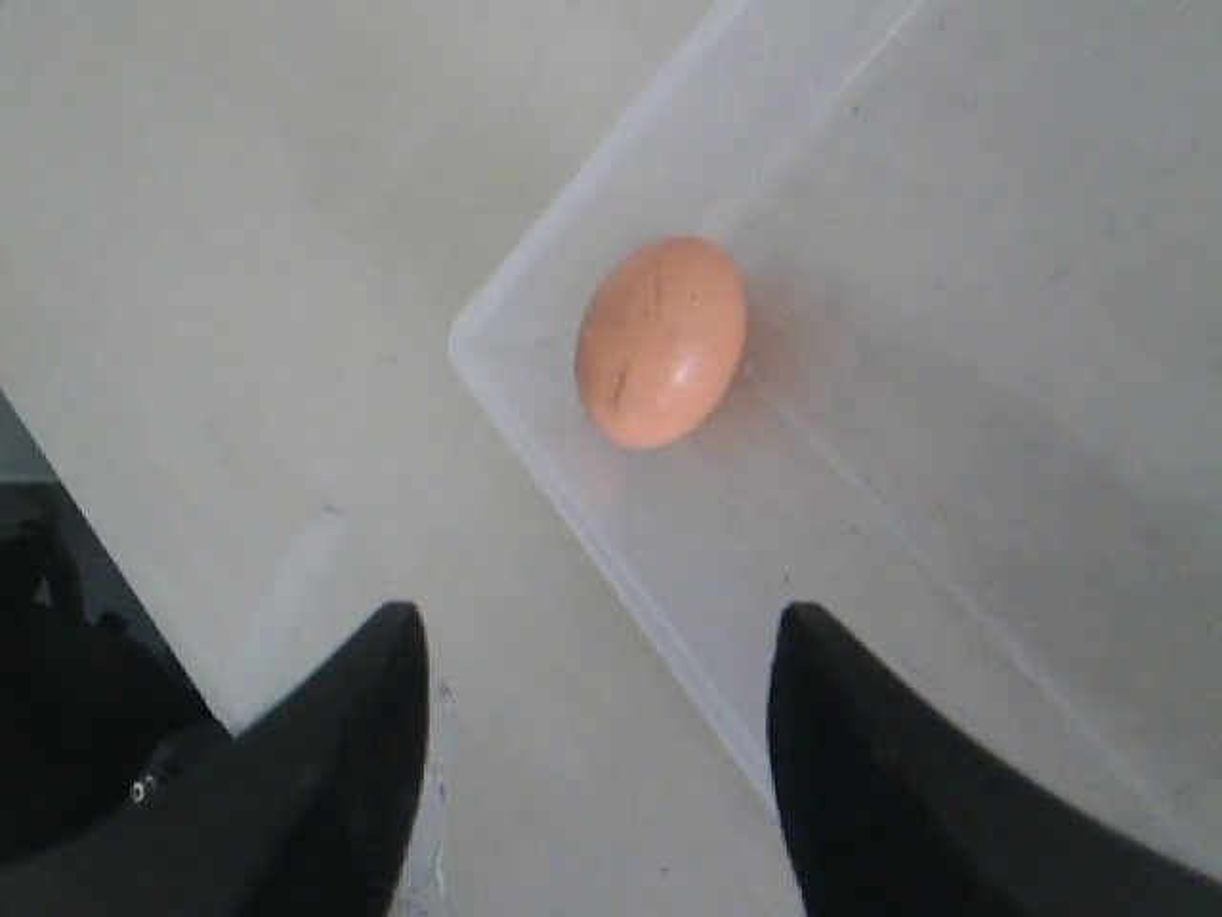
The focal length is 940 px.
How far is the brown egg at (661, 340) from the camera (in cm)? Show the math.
Actual size: about 5.5 cm
Edge pixels: (635, 447), (688, 236)
Size in pixels = sqrt((688 - 635)^2 + (447 - 236)^2) = 218 px
Distance = focal length * actual size / size in pixels = 940 * 5.5 / 218 = 23.7 cm
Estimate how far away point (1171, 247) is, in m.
0.215
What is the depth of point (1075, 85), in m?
0.230
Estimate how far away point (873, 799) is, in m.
0.084
